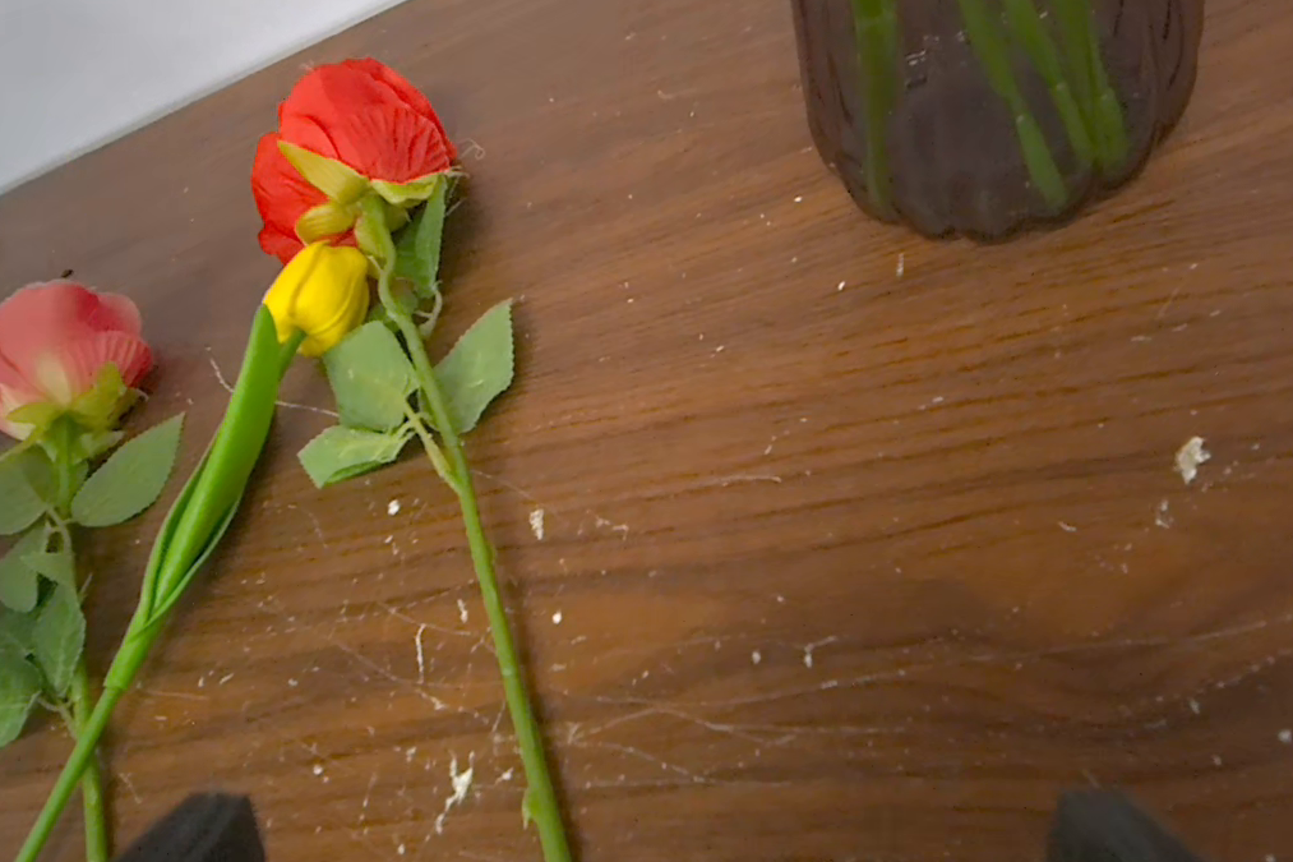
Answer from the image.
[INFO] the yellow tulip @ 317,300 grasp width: 1.7 inches.
